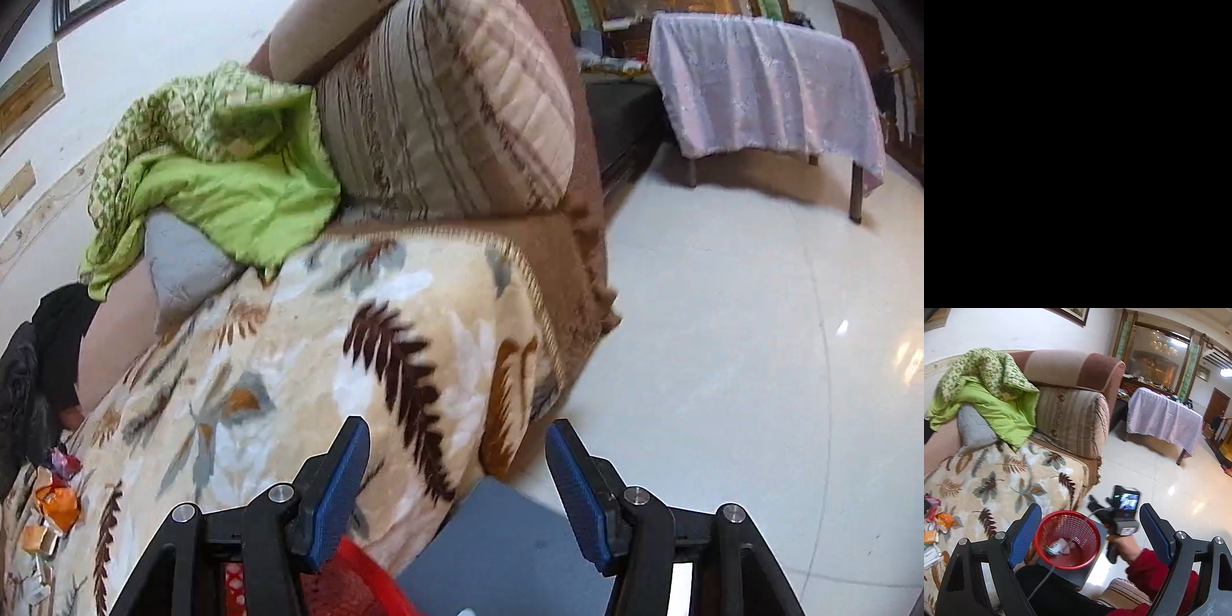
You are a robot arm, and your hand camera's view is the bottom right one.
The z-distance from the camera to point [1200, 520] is 39 in.
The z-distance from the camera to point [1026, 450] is 30 in.
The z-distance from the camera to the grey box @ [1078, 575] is 18 in.
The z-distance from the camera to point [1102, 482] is 50 in.
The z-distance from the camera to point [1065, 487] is 24 in.
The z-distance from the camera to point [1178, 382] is 87 in.
